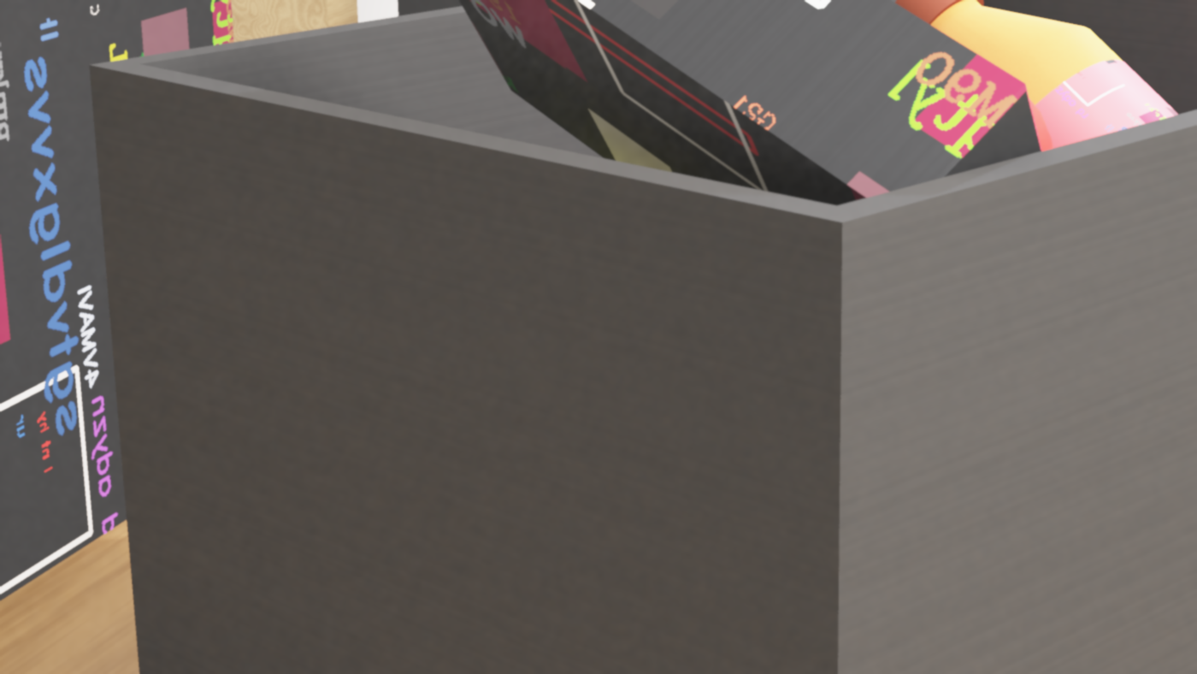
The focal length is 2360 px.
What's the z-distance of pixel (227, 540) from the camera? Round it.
0.62 m
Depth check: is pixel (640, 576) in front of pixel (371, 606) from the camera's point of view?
yes
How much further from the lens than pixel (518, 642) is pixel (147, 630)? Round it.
0.12 m
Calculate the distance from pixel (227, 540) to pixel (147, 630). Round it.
0.06 m
